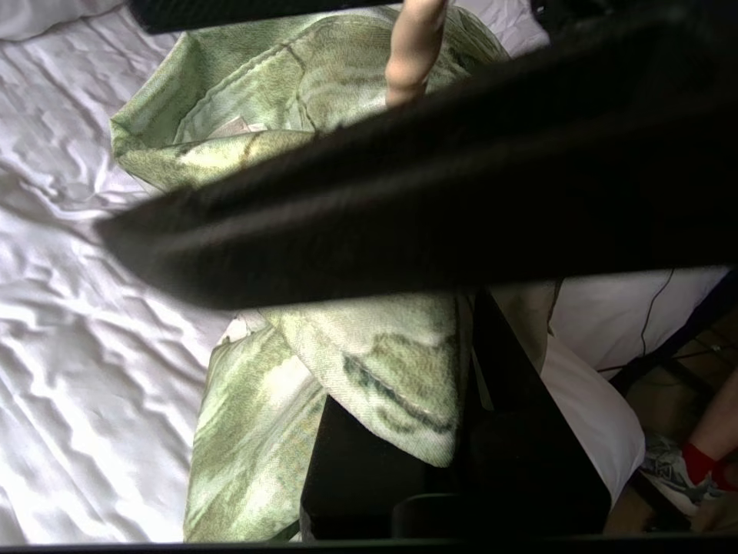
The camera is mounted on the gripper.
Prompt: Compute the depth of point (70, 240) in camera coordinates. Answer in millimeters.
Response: 536 mm

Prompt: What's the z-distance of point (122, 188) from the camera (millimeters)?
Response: 614 mm

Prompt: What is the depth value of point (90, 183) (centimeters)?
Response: 60.3 cm

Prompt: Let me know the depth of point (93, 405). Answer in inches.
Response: 17.0 in

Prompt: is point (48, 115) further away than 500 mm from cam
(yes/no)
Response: yes

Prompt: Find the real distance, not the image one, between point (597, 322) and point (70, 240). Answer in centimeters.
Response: 108.1 cm

